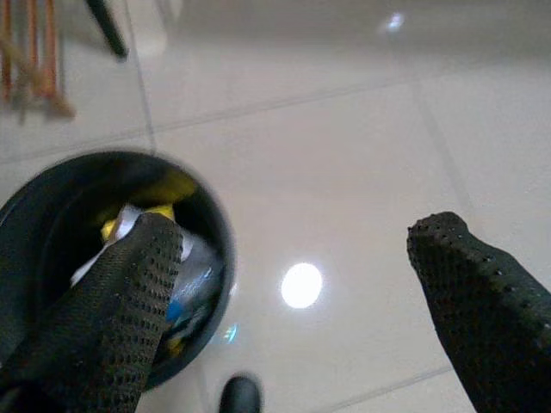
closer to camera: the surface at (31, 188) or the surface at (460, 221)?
the surface at (460, 221)
